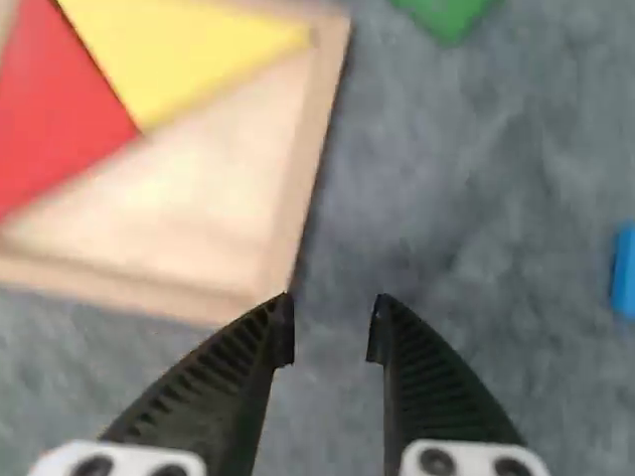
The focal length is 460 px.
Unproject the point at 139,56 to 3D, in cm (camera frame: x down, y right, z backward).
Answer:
(-6.3, -6.2, -15.9)

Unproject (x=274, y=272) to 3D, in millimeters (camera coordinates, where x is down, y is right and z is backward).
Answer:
(12, -15, -159)

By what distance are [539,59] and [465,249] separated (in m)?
0.08

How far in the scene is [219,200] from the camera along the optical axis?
16.4 cm

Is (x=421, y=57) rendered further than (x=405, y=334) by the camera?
Yes

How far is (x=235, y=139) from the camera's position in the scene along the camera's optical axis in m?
0.16

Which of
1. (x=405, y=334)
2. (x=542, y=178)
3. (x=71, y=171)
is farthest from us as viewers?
(x=542, y=178)

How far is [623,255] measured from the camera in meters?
0.17

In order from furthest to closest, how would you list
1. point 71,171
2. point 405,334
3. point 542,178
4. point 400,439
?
1. point 542,178
2. point 71,171
3. point 405,334
4. point 400,439

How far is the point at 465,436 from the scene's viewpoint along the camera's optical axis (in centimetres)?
8.1

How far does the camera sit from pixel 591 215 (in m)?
0.18

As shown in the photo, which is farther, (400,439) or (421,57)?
(421,57)

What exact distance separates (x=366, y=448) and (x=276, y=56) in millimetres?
145

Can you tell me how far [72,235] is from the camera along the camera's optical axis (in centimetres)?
15.9

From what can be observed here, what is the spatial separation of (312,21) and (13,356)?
0.16 meters

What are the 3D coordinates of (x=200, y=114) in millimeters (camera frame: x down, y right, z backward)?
(-44, -42, -164)

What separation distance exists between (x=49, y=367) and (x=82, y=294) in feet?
0.10

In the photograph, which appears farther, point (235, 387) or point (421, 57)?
point (421, 57)

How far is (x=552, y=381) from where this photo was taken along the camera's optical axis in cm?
17.4

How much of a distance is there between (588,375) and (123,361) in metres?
0.17

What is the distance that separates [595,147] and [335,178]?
0.335ft

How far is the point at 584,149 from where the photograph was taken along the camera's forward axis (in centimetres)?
17.8

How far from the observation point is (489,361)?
0.17 meters
